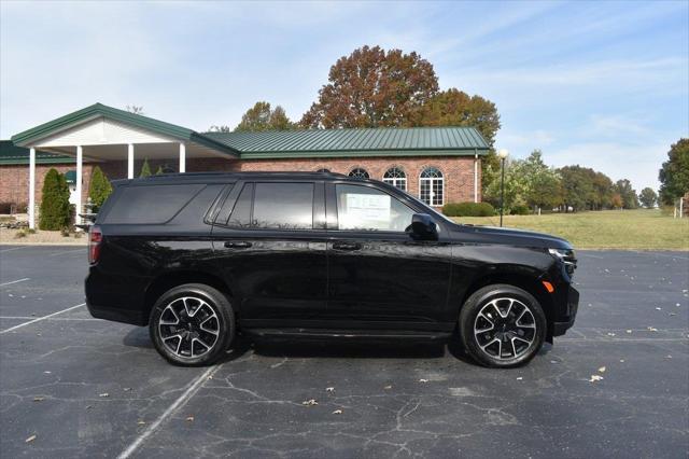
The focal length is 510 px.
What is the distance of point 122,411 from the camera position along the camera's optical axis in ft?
12.9

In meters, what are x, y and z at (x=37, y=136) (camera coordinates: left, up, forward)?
(14.88, 4.51, 24.83)

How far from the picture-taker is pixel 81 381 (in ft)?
15.0

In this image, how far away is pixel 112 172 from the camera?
106ft

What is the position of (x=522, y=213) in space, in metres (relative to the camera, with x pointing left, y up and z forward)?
(-15.53, 1.36, 44.72)

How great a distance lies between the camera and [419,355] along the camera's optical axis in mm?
5398

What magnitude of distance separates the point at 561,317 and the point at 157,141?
75.4ft

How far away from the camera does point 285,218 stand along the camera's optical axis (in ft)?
16.4

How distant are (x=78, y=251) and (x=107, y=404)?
1454cm

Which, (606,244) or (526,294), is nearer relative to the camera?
(526,294)

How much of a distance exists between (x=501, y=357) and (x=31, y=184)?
26960mm

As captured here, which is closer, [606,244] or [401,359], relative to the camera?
[401,359]

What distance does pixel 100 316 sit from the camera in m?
5.17

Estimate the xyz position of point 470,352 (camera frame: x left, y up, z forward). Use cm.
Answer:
(-121, -118, 493)

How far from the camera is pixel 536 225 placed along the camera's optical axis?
85.9 feet

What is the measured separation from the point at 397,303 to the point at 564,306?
1.62 m

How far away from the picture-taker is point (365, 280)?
4.83 meters

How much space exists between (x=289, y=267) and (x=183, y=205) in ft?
4.26

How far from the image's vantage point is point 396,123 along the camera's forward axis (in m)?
56.3

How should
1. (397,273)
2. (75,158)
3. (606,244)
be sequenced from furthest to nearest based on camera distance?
1. (75,158)
2. (606,244)
3. (397,273)

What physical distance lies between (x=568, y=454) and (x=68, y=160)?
35.5 meters

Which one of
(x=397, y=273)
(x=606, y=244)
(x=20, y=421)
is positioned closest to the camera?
(x=20, y=421)
